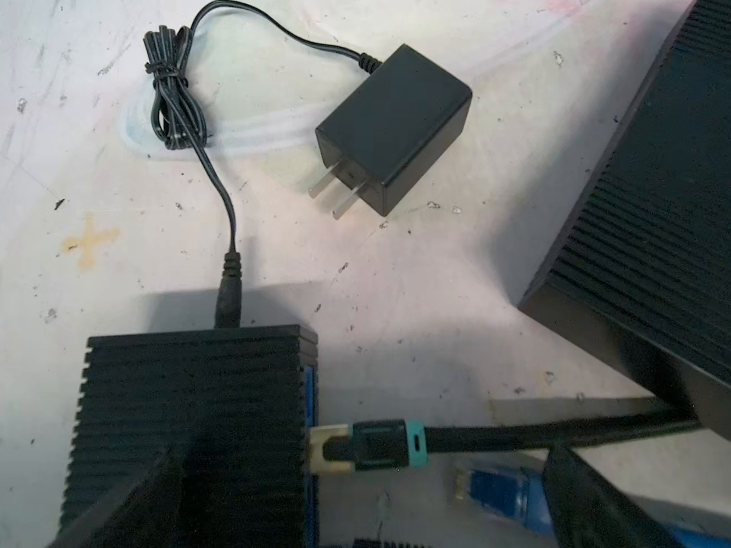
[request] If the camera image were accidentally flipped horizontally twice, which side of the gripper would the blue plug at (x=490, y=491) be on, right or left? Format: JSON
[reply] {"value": "right"}
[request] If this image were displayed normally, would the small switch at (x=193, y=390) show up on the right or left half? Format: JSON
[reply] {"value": "left"}
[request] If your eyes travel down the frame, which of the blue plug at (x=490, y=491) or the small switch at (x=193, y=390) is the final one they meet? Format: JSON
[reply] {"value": "the blue plug"}
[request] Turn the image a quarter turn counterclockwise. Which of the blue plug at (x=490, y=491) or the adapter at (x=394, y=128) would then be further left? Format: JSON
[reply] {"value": "the adapter"}
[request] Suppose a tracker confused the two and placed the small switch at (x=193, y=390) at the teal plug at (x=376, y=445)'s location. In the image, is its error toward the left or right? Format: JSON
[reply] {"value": "right"}
